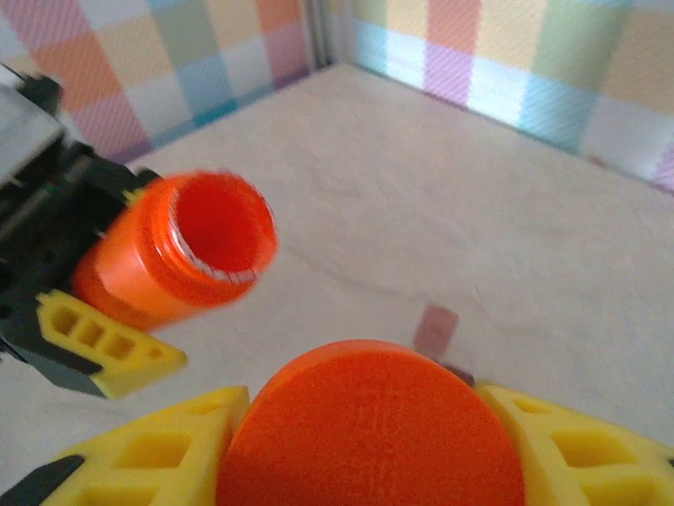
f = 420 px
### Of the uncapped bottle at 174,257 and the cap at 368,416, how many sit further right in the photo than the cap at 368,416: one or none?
none

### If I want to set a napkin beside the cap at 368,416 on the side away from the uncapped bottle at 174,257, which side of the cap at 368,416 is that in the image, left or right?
right

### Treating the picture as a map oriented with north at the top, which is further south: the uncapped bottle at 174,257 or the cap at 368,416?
the cap

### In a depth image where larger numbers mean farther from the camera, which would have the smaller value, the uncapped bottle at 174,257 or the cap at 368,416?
the cap

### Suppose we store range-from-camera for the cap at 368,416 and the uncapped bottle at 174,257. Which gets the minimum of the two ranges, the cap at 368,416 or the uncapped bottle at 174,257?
the cap

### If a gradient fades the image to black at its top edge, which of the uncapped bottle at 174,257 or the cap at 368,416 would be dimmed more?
the uncapped bottle

